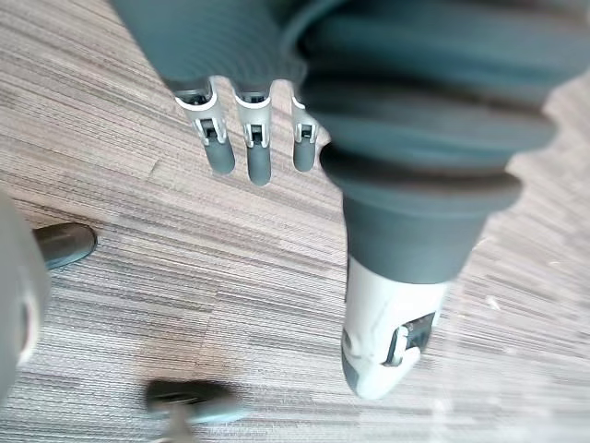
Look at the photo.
depth from camera for the spot at [214, 147]
(in centimetres) 15.5 cm
Looking at this photo, what's the depth of the spot at [186, 42] in centimetres? 6.3 cm
Of the spot at [135, 320] and the spot at [301, 95], is the latter farther from the camera? no
What depth does the camera see the spot at [491, 245] at in centimetres? 91.8 cm
Guess how far the spot at [385, 335] is from the lens. (in centimetres) 10.2 cm
i need the depth for the spot at [418, 416]
(in centimetres) 76.3 cm
what's the real distance the spot at [135, 320] to the spot at [186, 42]
(in centimetres) 56.6 cm
Can you estimate how far the spot at [491, 245] is from the spot at [385, 335] in centimetres? 100.8 cm
